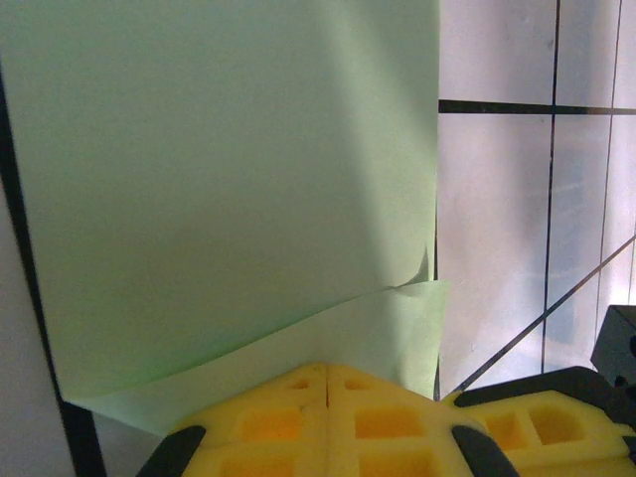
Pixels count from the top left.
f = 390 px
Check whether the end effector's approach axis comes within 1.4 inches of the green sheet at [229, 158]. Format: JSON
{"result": false}

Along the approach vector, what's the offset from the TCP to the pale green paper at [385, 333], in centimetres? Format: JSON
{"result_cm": 1.9}

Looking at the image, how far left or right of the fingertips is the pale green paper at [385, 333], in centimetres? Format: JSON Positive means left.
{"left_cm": -1.8}

